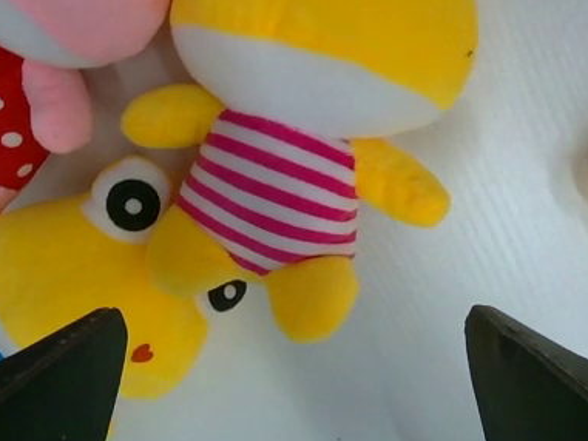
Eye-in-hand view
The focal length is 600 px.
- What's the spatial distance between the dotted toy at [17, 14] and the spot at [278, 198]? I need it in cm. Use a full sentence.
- distance from the dotted toy at [17, 14] to the spot at [278, 198] is roughly 11.9 cm
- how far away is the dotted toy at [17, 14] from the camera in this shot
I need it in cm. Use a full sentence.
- Seen from the camera, the dotted toy at [17, 14] lies at a depth of 22.3 cm.
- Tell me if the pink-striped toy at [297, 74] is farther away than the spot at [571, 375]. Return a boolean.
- true
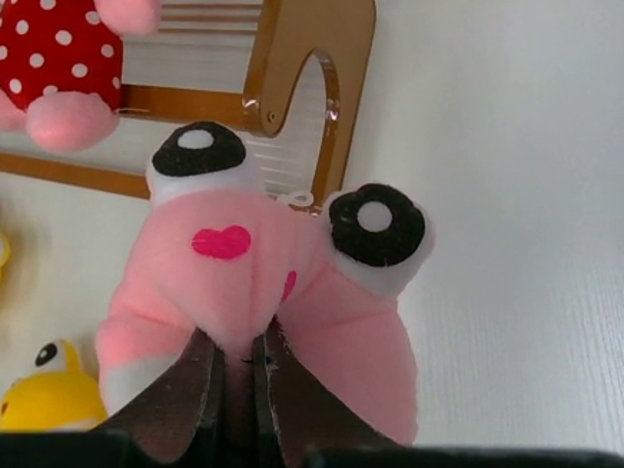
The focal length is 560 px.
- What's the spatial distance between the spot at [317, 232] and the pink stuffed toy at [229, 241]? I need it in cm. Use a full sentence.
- distance from the spot at [317, 232] to the pink stuffed toy at [229, 241] is roughly 2.7 cm
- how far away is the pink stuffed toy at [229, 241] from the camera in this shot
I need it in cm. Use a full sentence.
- Seen from the camera, the pink stuffed toy at [229, 241] lies at a depth of 13.7 cm.
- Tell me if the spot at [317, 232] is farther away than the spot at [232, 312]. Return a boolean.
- true
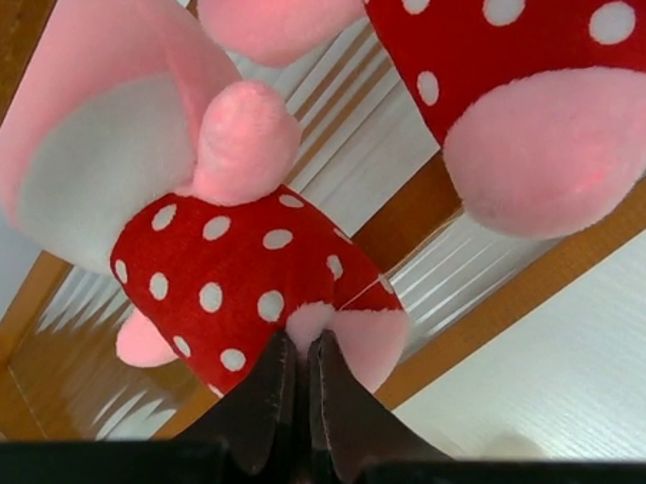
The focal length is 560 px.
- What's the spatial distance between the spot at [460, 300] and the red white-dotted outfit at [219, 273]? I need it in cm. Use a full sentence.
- distance from the spot at [460, 300] to the red white-dotted outfit at [219, 273] is roughly 22.3 cm
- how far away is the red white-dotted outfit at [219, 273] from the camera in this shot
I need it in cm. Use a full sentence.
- Seen from the camera, the red white-dotted outfit at [219, 273] lies at a depth of 14.6 cm.
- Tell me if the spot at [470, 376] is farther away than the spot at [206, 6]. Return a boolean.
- true
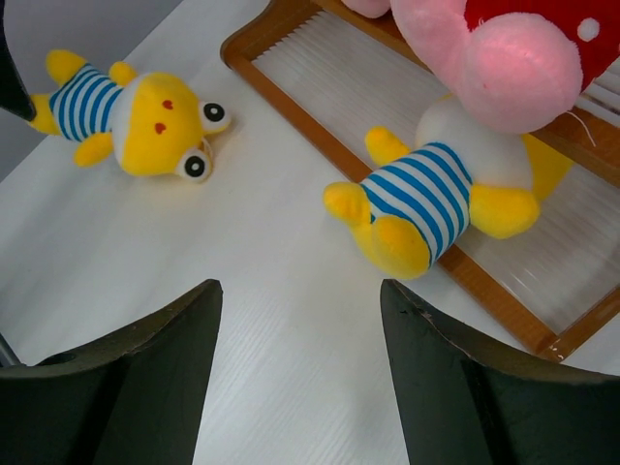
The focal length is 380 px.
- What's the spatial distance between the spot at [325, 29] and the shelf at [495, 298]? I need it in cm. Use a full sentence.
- distance from the spot at [325, 29] to the shelf at [495, 298] is roughly 40.0 cm
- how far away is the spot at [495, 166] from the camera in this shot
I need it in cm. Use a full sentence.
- Seen from the camera, the spot at [495, 166] lies at a depth of 24.2 cm.
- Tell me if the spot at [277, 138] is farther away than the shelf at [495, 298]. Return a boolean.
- true
